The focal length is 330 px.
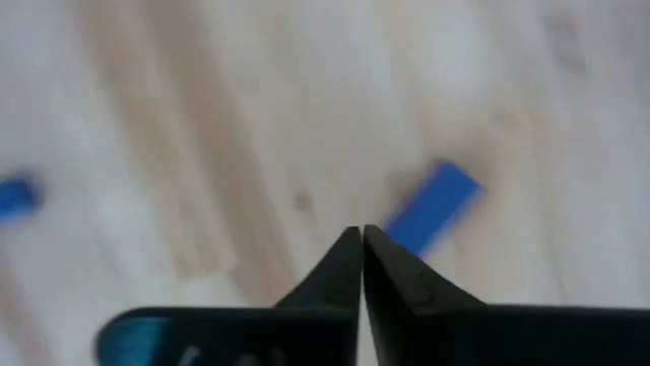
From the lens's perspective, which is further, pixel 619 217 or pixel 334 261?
pixel 619 217

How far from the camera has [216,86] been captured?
19.1cm

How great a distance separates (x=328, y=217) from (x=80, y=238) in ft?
0.582

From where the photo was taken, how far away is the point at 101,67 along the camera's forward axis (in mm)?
200

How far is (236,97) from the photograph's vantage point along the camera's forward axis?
190mm

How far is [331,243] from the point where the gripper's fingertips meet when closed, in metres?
0.091

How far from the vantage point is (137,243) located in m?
0.221

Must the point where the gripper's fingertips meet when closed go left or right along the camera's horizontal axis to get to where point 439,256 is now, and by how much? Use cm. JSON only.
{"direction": "right", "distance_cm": 5.4}

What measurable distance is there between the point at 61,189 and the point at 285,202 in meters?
0.159

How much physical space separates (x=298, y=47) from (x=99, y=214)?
174 millimetres

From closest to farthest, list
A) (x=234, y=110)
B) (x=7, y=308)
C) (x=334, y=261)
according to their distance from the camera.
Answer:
(x=334, y=261), (x=234, y=110), (x=7, y=308)

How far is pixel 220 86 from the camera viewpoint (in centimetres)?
19.0

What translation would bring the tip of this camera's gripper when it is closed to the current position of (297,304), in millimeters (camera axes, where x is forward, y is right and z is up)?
(-51, -16, -3)

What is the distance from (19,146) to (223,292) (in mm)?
170

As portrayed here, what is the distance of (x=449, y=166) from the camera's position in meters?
0.178

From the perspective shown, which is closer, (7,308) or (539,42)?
(539,42)

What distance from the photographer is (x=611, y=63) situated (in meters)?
0.157

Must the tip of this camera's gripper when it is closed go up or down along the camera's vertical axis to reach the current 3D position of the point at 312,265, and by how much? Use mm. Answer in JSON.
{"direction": "down", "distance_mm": 31}

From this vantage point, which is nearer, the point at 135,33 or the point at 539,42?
the point at 539,42

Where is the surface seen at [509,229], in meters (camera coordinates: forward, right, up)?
(0.180, 0.100, -0.024)

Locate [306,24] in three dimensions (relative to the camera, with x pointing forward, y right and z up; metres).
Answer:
(0.176, -0.012, 0.086)

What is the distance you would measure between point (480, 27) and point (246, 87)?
128 millimetres

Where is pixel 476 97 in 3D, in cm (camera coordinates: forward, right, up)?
(17.0, 7.7, 4.6)

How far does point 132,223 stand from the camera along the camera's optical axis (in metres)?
0.218

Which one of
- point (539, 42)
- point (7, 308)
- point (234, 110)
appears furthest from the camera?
point (7, 308)

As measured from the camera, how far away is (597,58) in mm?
158

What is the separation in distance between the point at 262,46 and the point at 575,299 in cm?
22.5
